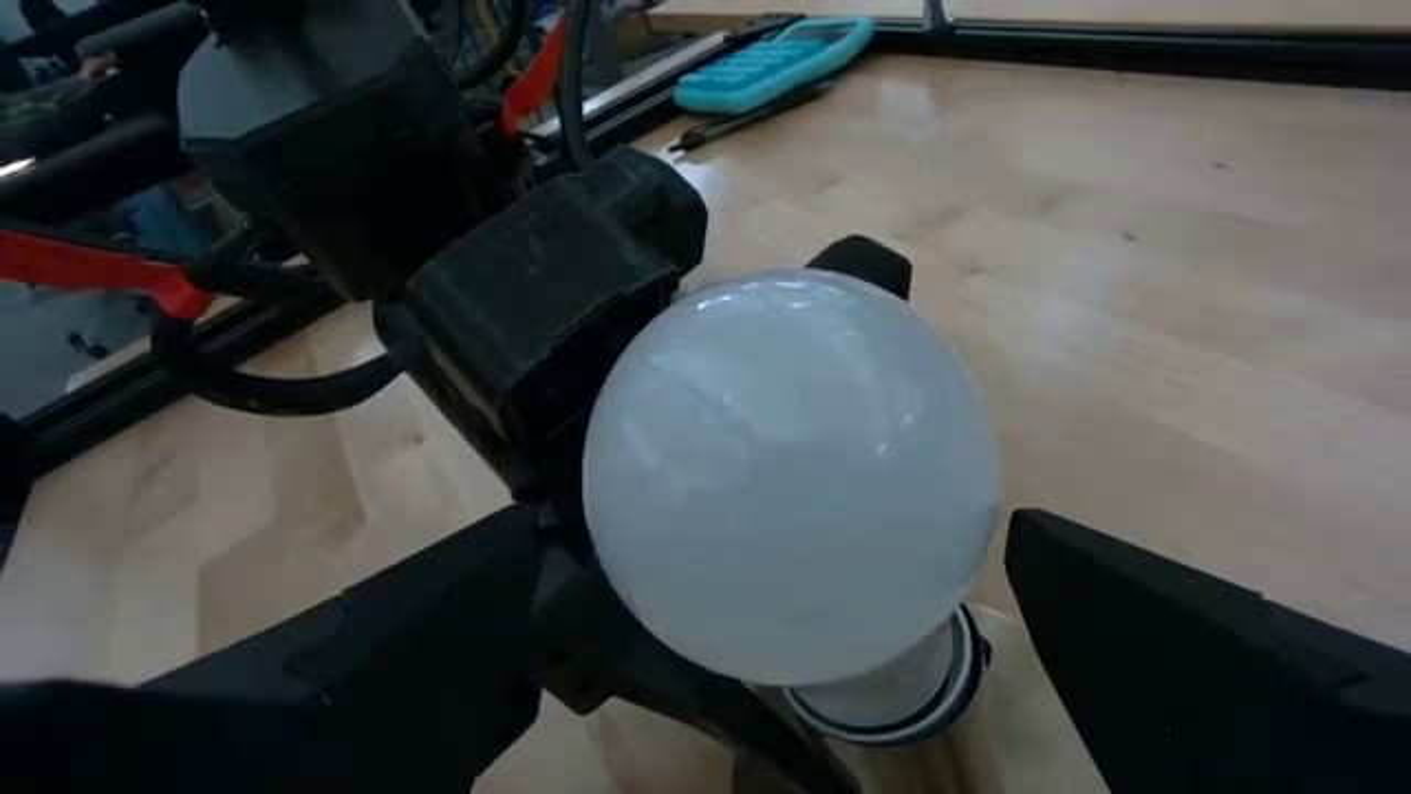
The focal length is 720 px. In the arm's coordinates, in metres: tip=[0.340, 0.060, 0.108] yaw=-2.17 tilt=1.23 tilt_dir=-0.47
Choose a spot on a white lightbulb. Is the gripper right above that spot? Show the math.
White lightbulb: pixel (783, 475)
Spot straight below the gripper: (781, 523)
Gap right in the image ≈ 0.006 m
Gap up in the image ≈ -0.010 m, after correcting for the viewing angle (in raw pixels, the point is above the landing spot)
Image right, in the arm's axes = (cos(yaw), sin(yaw)) = (cos(-2.17), sin(-2.17)) = (-0.564, -0.826)
Image up, in the arm's axes = (-sin(yaw), cos(yaw)) = (0.826, -0.564)
Move = gap right × image right + gap up × image up = 0.006 × (-0.564, -0.826) + (-0.010) × (0.826, -0.564) = (-0.012, 0.001) m
New position = tip + move = (0.340, 0.060) + (-0.012, 0.001) = (0.328, 0.061) m
Distance to move = √((-0.012)² + 0.001²) = 0.012 m
Lined up (within 0.02 m)? 0.012 < 0.02, so yes
